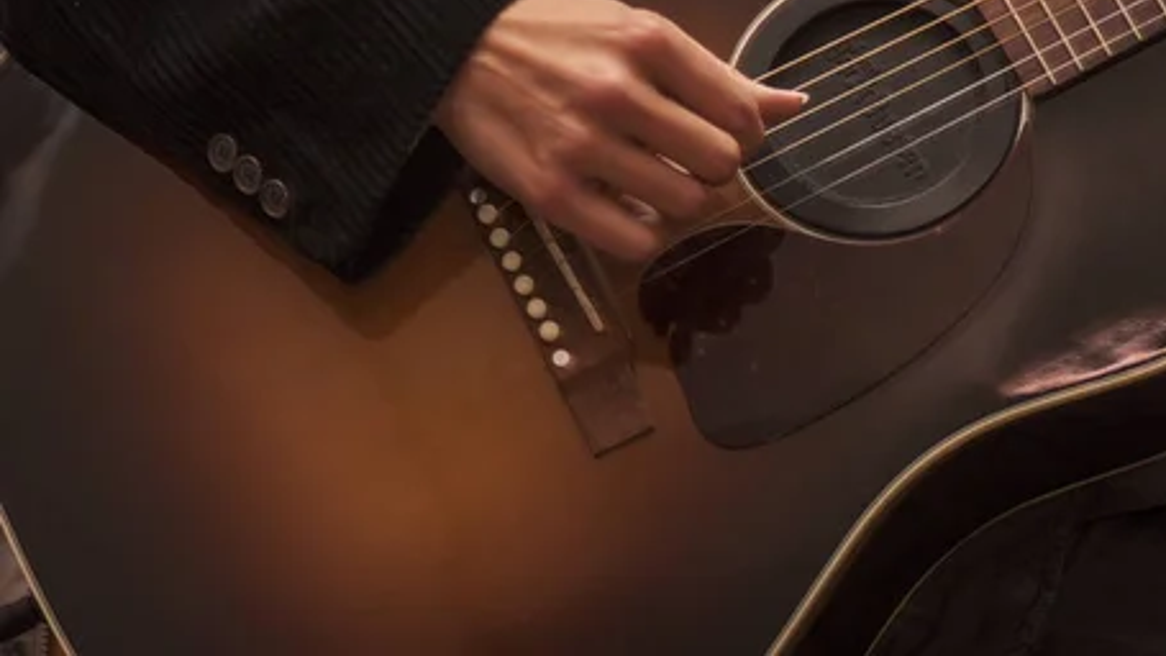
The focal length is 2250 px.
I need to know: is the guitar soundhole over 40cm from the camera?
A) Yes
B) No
A

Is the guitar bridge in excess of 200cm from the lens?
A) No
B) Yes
A

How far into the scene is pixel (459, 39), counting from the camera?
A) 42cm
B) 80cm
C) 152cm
B

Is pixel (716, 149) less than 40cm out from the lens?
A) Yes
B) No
B

